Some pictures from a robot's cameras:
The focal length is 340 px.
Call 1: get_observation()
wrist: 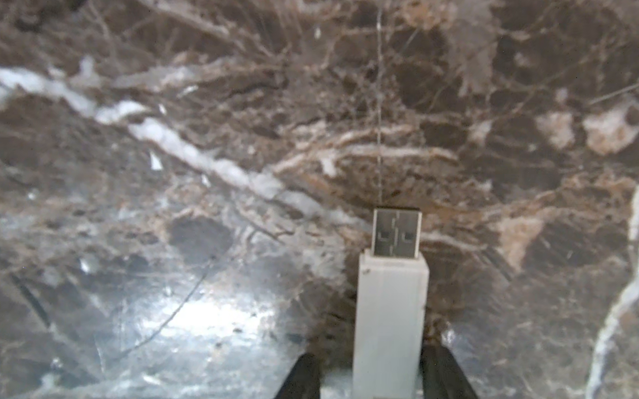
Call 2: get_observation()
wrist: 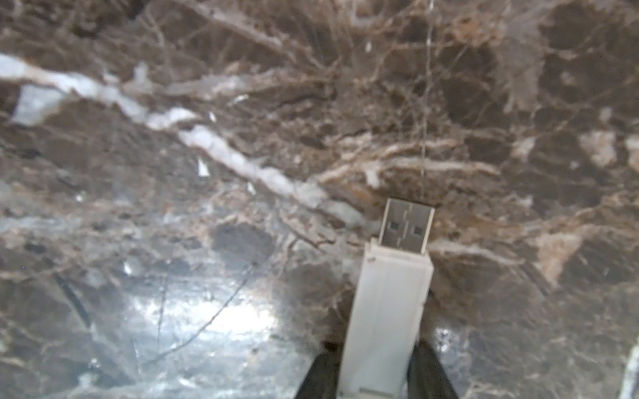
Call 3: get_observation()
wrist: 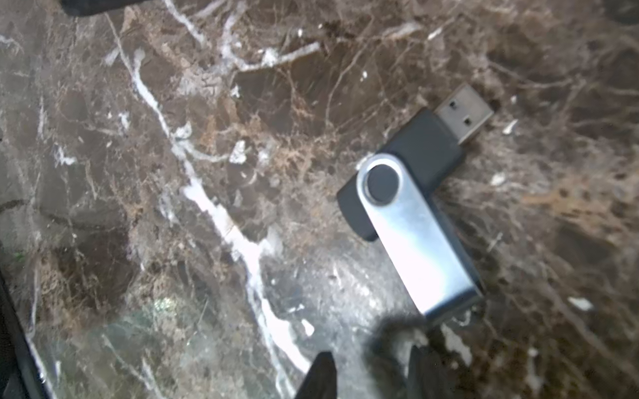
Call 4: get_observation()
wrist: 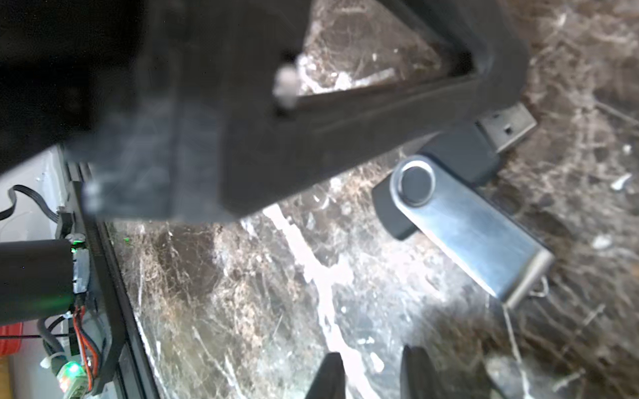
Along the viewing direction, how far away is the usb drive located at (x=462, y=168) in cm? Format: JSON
{"result_cm": 9.0}
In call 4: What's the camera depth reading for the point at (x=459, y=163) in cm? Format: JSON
{"result_cm": 9.1}
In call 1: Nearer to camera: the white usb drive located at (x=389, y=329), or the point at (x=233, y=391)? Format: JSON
{"result": "white usb drive located at (x=389, y=329)"}
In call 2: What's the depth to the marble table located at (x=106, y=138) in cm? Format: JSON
{"result_cm": 9.3}
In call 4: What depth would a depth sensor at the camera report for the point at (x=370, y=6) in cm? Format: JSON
{"result_cm": 12.3}
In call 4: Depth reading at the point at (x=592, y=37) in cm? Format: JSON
{"result_cm": 7.1}
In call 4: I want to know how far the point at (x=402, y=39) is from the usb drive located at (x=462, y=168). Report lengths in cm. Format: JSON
{"result_cm": 5.1}
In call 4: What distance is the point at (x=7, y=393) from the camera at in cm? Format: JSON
{"result_cm": 59.3}
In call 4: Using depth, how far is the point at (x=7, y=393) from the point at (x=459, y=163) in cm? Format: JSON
{"result_cm": 75.1}
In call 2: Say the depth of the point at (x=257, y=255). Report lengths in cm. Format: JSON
{"result_cm": 9.5}
